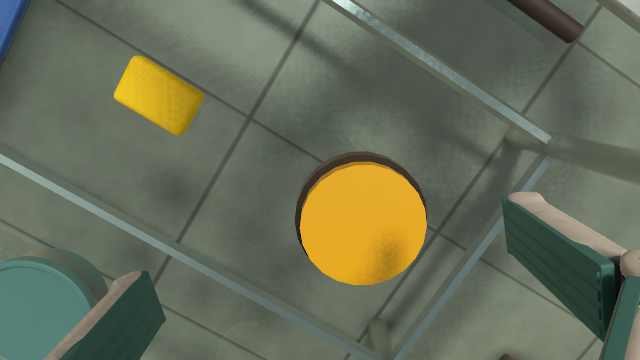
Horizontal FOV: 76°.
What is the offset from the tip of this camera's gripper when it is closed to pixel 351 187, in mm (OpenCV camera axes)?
(22, -27, 148)

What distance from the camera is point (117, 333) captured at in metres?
0.142

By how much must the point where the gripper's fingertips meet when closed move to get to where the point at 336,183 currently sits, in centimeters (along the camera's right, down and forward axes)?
(1.0, -3.0, 14.7)

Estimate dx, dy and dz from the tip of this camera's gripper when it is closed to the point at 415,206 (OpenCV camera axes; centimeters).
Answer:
(7.2, -1.2, 15.2)

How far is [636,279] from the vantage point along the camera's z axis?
0.319ft

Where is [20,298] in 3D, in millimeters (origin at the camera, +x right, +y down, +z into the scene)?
(-243, 96, 335)

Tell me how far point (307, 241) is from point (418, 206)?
0.091 metres

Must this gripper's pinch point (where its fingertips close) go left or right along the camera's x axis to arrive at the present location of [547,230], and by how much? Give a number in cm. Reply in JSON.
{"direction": "right", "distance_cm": 6.9}

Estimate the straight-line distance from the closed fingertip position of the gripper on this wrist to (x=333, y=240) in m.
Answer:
0.159

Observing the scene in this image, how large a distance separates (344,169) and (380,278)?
9.5 cm

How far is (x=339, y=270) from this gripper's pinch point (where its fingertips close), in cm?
16.9

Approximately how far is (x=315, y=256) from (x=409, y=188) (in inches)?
3.60

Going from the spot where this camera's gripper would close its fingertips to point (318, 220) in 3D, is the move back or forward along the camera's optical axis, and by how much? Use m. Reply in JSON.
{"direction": "forward", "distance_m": 0.154}

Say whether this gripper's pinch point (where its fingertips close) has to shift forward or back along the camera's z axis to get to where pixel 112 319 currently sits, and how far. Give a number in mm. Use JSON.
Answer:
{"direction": "back", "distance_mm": 28}

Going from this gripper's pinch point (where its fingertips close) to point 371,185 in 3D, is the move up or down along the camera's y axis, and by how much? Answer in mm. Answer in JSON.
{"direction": "up", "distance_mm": 28}

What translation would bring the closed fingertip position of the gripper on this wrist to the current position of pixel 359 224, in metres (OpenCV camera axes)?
(0.029, 0.002, 0.155)

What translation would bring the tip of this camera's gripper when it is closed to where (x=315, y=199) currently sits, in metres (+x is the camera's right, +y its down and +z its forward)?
(-0.006, -0.018, 0.150)

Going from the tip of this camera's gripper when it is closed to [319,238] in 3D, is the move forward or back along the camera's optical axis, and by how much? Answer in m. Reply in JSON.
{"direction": "forward", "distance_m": 0.157}

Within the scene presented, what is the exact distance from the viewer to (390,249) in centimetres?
32.9

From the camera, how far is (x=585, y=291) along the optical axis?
115 millimetres
